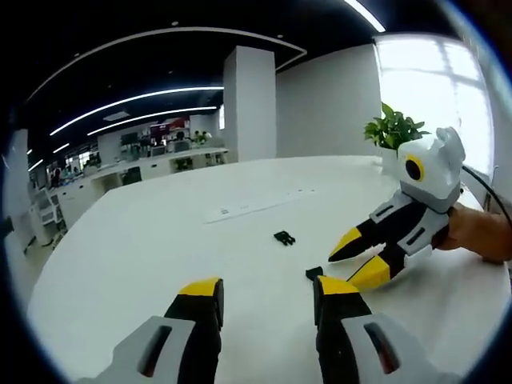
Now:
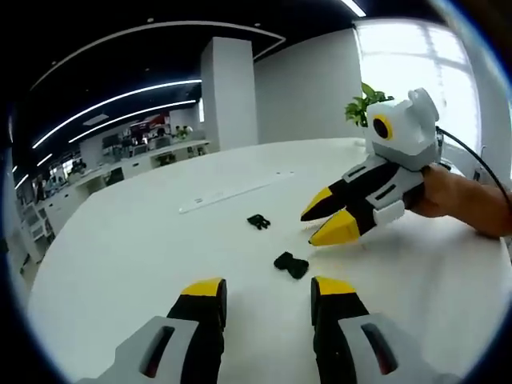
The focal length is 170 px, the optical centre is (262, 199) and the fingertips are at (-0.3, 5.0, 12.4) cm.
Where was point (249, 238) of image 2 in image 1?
[274, 254]
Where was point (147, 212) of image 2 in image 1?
[170, 218]
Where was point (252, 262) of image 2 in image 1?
[279, 276]
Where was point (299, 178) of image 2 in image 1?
[322, 197]
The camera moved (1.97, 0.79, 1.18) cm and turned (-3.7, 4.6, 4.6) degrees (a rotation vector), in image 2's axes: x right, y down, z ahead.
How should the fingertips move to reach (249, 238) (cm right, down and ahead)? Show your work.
In image 1: (274, 254)
Lens distortion: too large to triangulate
Estimated depth ≈ 18.8 cm
Right of the camera ≈ -1.6 cm
Down from the camera ≈ 4.4 cm
Offset = (right, down, depth) - fingertips = (-1.6, 4.4, 18.8) - (-0.3, 5.0, 12.4) = (-1.3, -0.6, 6.4) cm
Between the fingers? no
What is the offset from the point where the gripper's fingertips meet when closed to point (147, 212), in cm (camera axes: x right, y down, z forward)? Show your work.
In image 1: (170, 218)
Lens distortion: too large to triangulate
Estimated depth ≈ 26.6 cm
Right of the camera ≈ -21.8 cm
Down from the camera ≈ 2.4 cm
Offset = (right, down, depth) - fingertips = (-21.8, 2.4, 26.6) - (-0.3, 5.0, 12.4) = (-21.5, -2.6, 14.2) cm
Between the fingers? no
